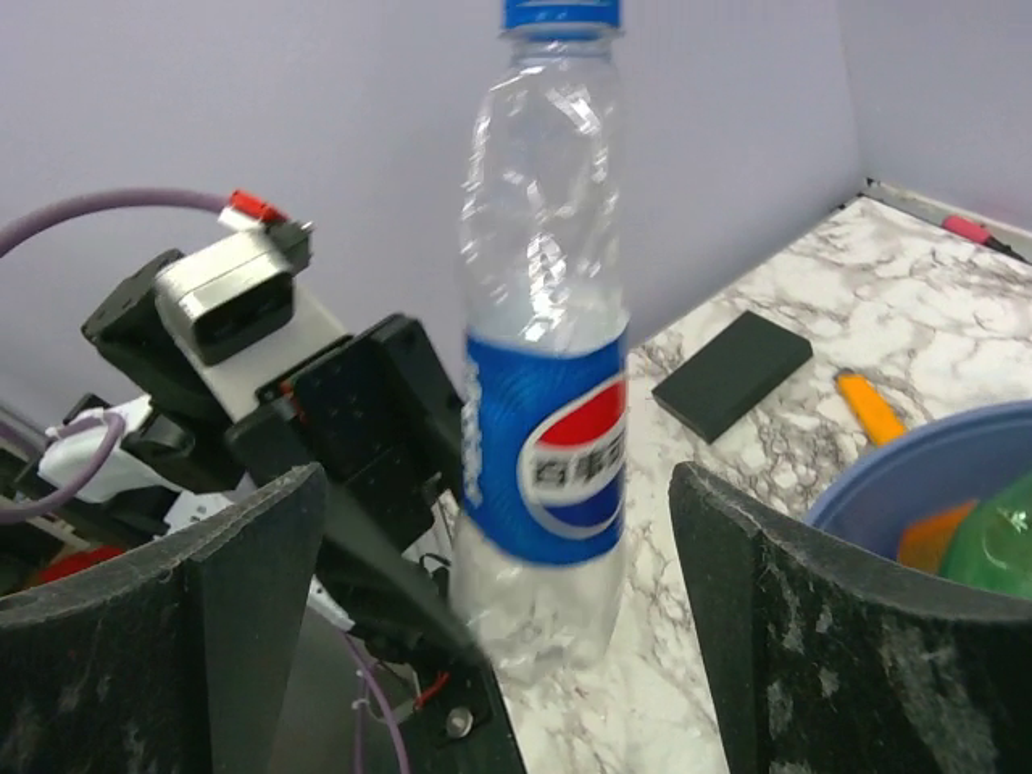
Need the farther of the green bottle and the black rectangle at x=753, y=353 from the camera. Of the green bottle and the black rectangle at x=753, y=353, the camera is farther from the black rectangle.
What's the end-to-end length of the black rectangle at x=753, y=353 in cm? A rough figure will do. The estimated length of the black rectangle at x=753, y=353 is 16 cm.
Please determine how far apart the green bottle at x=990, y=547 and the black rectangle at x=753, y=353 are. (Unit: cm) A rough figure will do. From the green bottle at x=990, y=547 to the black rectangle at x=753, y=353 it is 50 cm.
